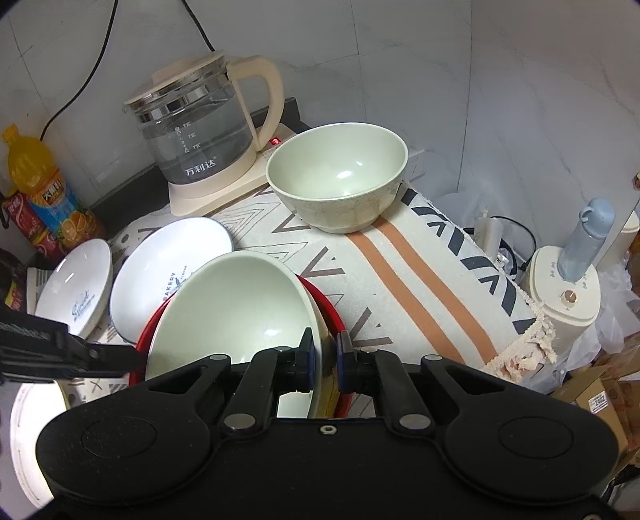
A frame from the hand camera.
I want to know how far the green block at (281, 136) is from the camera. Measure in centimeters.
Not in frame

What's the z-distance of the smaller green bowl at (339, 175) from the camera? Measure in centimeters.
37

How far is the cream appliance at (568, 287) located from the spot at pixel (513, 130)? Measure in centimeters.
46

